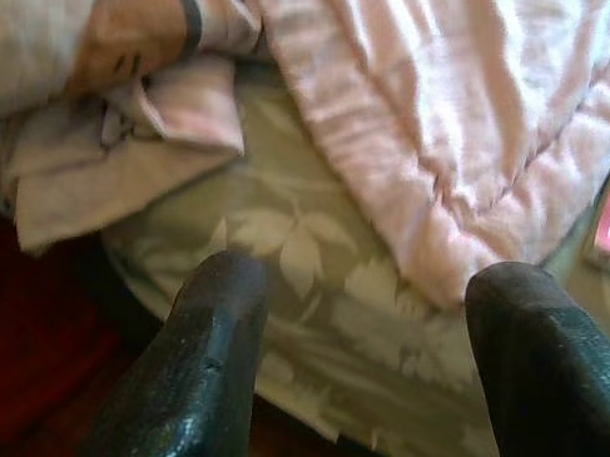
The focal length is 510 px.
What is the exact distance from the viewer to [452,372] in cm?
31.2

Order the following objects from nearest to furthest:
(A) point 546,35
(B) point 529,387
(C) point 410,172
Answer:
(B) point 529,387 < (C) point 410,172 < (A) point 546,35

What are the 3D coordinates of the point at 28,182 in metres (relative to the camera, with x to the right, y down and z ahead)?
(-0.179, -0.030, 0.338)

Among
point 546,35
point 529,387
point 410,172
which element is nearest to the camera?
point 529,387

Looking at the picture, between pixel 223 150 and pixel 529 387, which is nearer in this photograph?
pixel 529 387

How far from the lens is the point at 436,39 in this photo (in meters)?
0.367

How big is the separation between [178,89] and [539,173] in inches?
9.28

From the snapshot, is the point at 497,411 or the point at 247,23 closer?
the point at 497,411

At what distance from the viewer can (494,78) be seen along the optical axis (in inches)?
14.00

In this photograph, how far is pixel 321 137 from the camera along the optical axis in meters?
0.331

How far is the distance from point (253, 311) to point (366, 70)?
289 mm

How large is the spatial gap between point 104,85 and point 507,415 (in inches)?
12.40

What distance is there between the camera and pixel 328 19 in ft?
1.137

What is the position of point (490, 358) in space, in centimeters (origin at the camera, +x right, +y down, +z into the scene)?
(3.4, 2.4, 9.0)

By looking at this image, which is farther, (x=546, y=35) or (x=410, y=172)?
(x=546, y=35)

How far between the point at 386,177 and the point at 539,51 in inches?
6.47

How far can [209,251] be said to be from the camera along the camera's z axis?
0.356 meters

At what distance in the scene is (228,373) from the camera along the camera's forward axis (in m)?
0.066

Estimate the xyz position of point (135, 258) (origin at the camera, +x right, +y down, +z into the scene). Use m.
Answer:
(-0.133, 0.024, 0.408)

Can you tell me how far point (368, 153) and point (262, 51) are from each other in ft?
0.342

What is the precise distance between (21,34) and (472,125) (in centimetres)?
27.1

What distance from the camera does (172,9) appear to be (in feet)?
1.046

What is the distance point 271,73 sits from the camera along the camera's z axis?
361 mm
